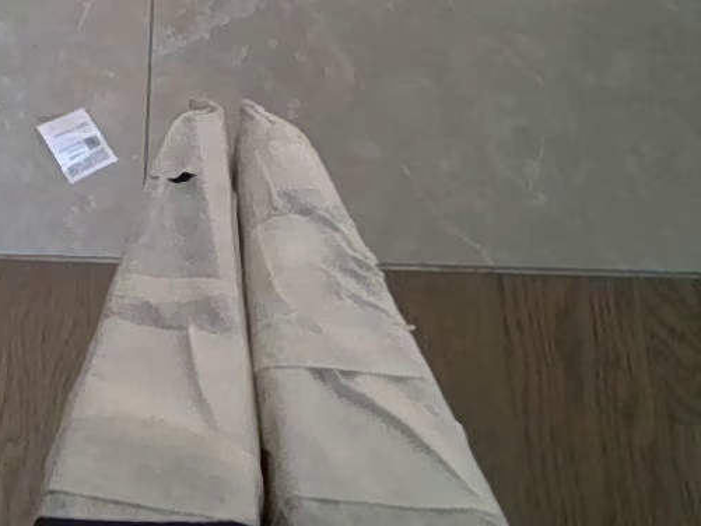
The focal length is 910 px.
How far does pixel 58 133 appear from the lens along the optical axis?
83.5 centimetres

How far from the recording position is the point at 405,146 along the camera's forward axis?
0.905 m

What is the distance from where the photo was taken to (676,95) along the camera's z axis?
99.2cm

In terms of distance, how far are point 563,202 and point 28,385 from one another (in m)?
0.518

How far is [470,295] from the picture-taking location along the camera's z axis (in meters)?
0.852

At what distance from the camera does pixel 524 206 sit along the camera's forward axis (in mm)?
902

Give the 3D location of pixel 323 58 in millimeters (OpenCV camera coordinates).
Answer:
(-30, -208, 935)

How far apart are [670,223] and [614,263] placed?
7.5cm

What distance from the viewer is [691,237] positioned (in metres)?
0.922

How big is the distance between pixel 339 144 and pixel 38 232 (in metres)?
0.299

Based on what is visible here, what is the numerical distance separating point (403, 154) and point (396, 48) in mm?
129

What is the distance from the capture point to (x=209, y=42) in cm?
91.5

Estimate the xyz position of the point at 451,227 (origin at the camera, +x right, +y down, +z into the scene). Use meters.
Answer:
(0.086, -0.033, 0.877)

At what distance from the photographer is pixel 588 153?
942 mm

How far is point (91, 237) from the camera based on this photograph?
2.616 ft

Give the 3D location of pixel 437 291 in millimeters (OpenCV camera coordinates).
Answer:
(70, 25, 847)

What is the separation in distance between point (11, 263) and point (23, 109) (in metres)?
0.168
